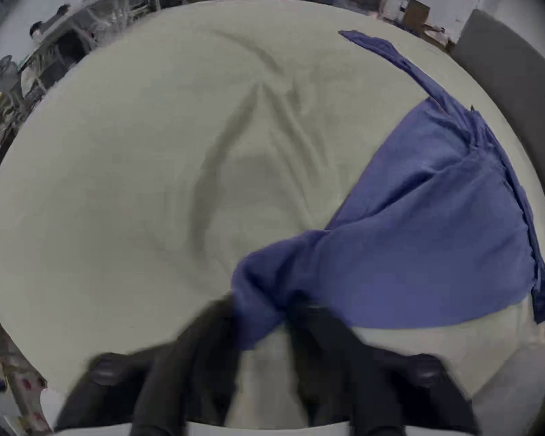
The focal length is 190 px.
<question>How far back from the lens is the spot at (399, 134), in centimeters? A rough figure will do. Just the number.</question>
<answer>18</answer>
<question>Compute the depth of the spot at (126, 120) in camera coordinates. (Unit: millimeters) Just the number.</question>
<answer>180</answer>
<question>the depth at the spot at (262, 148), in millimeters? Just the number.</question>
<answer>164</answer>
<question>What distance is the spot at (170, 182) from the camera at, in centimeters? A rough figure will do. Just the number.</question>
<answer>15</answer>
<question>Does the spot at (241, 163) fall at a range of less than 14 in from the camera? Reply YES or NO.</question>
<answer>YES</answer>
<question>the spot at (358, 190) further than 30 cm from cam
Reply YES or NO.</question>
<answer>NO</answer>
